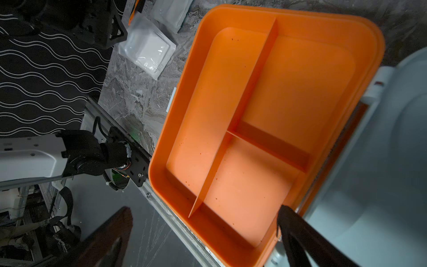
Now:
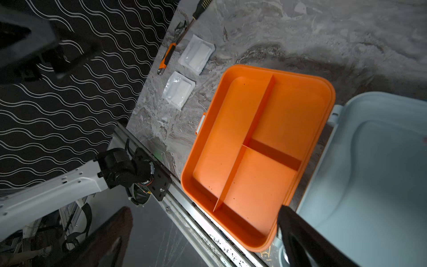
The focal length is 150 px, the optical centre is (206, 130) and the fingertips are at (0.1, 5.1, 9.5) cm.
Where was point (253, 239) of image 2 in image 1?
[239, 251]
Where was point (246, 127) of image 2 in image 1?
[233, 105]
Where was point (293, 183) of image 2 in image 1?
[297, 185]
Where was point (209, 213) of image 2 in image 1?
[183, 219]
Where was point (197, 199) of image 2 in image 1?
[169, 200]
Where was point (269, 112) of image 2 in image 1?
[267, 82]
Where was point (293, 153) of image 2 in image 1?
[301, 143]
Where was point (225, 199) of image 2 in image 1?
[205, 198]
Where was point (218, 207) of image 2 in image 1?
[196, 209]
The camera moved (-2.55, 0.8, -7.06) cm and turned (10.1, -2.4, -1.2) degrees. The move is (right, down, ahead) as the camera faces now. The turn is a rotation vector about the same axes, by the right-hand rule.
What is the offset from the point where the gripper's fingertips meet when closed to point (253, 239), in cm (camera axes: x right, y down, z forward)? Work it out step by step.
Match in image 1: (239, 251)
Lens distortion: small
Corrected for the turn = (239, 251) rotated by (-10.1, 2.4, 1.2) degrees = (249, 305)
Parallax in y = 305 - 239 = 66 px
Pixels from centre = 305 - 130 = 175 px
Depth = (focal length * move down - pixels from centre * move ahead) / parallax = (150 * 0.8 - 175 * (-7.06)) / 66 = (120 - (-1235.5)) / 66 = 1355.5 / 66 = 20.5 cm
Right of the camera ≈ 6.5 cm
Down from the camera ≈ 13.9 cm
From the fingertips = (right, down, depth) - fingertips = (6.5, 13.9, 20.5) - (0.1, 5.1, 9.5) = (6.4, 8.8, 11.0) cm
If I closed now, would that point be between the fingertips? no
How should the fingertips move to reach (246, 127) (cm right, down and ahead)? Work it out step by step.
Match in image 1: (233, 105)
Lens distortion: small
Corrected for the turn = (233, 105) rotated by (-10.1, 2.4, 1.2) degrees = (239, 132)
Parallax in x = 239 - 246 = -7 px, too small to triangulate
Estimated depth ≈ 24.5 cm
Right of the camera = (x - centre x) * depth / focal length = (246 - 206) * 24.5 / 150 = 6.5 cm
Down from the camera = (y - centre y) * depth / focal length = (127 - 130) * 24.5 / 150 = -0.5 cm
From the fingertips = (right, down, depth) - fingertips = (6.5, -0.5, 24.5) - (0.1, 5.1, 9.5) = (6.4, -5.6, 15.0) cm
If I closed now, would that point be between the fingertips? no
